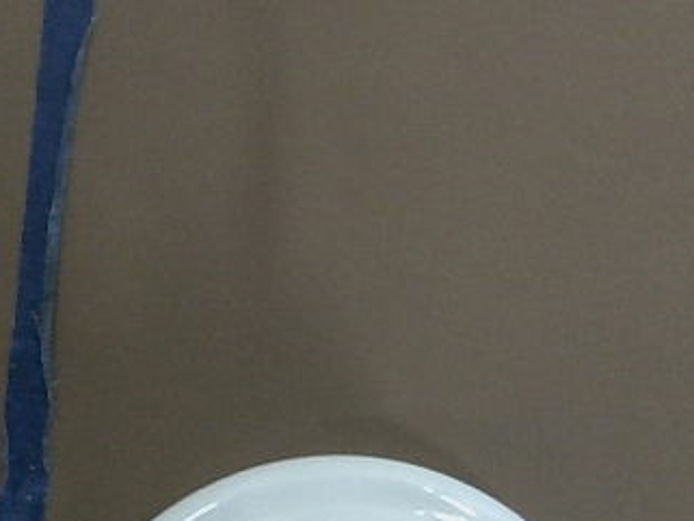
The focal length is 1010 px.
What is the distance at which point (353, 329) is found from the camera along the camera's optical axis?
19.0 cm

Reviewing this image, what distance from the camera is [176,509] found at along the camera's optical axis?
17.8cm

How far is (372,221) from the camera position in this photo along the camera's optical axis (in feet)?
0.625

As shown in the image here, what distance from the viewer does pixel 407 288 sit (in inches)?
7.51

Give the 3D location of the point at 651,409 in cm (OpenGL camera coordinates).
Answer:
(5.7, -2.8, -19.4)

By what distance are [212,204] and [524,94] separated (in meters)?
0.062

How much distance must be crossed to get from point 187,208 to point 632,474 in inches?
3.85

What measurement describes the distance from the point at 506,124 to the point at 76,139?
81 millimetres

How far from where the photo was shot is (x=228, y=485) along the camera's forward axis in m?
0.179

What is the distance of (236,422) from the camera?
188 millimetres

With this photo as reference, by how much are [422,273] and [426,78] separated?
37mm

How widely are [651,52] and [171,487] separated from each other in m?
0.122

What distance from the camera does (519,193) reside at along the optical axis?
193mm

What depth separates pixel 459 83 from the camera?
0.192 meters

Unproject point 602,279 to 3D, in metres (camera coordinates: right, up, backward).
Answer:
(0.048, -0.004, -0.194)

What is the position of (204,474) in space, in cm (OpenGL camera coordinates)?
(-2.7, -4.0, -18.7)

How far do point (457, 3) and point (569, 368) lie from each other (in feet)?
0.236

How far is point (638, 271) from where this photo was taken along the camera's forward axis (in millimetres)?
194
